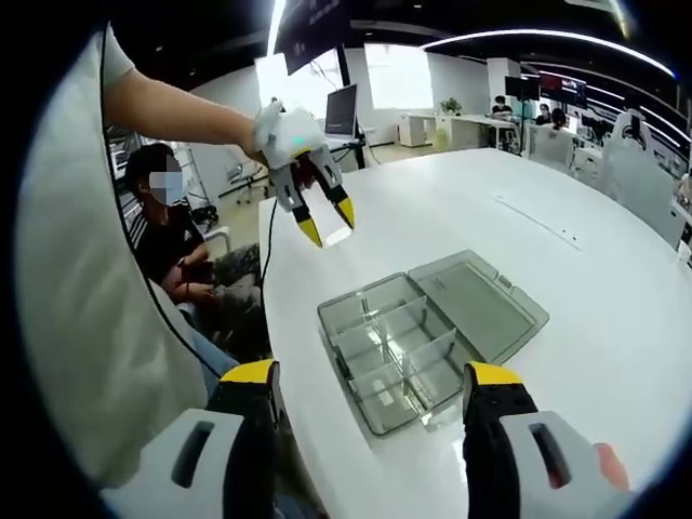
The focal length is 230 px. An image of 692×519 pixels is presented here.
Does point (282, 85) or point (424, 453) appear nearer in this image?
point (424, 453)

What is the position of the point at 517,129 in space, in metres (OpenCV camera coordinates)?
(2.800, -2.440, 2.903)

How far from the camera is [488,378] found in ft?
0.267

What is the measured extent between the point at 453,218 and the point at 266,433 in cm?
48.4

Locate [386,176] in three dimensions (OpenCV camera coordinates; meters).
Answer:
(0.079, -0.292, 0.729)

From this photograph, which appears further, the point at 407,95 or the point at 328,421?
the point at 407,95

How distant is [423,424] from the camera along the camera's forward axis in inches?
6.95

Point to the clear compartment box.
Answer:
(402,349)

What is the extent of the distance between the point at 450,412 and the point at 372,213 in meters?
0.448

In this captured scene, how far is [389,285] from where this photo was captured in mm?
285

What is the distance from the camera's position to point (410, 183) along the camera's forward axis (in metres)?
0.652

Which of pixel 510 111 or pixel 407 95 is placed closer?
pixel 510 111

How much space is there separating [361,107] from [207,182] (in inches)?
130.85

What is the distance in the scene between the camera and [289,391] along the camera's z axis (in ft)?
0.728

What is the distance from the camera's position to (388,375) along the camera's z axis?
0.660 ft

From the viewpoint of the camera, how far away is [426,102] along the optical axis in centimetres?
394.4

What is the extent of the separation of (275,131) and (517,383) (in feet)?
0.947

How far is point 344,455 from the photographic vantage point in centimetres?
16.0
